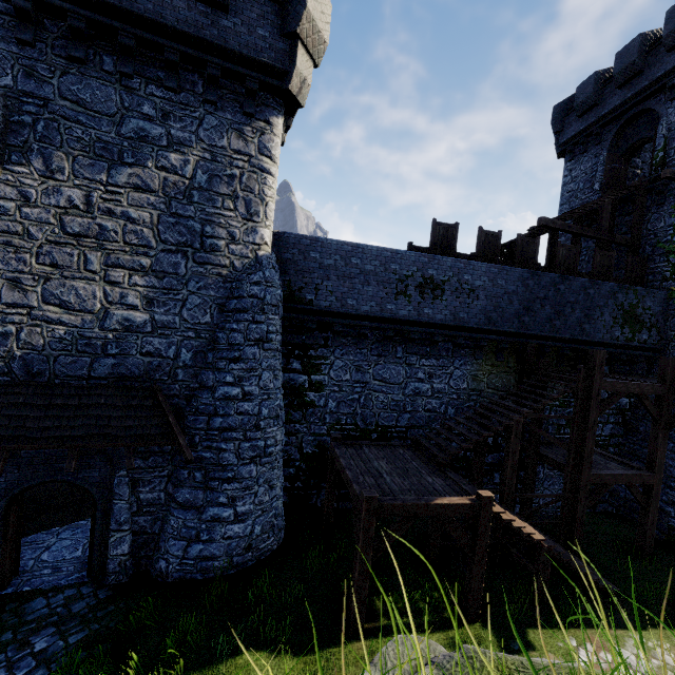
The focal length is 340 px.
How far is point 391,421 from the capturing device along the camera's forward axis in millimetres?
13383

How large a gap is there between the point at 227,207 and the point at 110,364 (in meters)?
5.28

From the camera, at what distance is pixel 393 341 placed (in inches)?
521

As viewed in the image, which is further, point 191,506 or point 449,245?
point 449,245

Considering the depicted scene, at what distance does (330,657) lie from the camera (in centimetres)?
715

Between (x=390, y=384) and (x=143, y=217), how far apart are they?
32.2 ft

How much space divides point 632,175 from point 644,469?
1695 cm

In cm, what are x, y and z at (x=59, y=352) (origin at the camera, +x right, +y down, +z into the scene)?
(-693, 38, 841)

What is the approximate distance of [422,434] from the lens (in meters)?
13.7

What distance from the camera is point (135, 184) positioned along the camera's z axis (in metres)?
8.76

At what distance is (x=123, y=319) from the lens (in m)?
8.87

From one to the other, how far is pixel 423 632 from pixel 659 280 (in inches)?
705

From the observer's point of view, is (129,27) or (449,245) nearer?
(129,27)

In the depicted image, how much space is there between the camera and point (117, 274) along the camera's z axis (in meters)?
8.75

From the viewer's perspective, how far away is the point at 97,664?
682 centimetres

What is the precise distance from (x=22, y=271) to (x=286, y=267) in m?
6.88

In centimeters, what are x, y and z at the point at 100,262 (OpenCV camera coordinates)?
(-603, -192, 859)

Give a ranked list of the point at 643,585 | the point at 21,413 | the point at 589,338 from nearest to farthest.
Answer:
the point at 21,413 → the point at 643,585 → the point at 589,338

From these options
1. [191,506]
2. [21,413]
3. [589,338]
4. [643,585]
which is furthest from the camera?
[589,338]

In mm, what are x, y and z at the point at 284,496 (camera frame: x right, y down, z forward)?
(-2001, 5963, 12680)

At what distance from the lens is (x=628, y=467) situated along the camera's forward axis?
1222 centimetres

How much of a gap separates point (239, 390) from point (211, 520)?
3.58 m
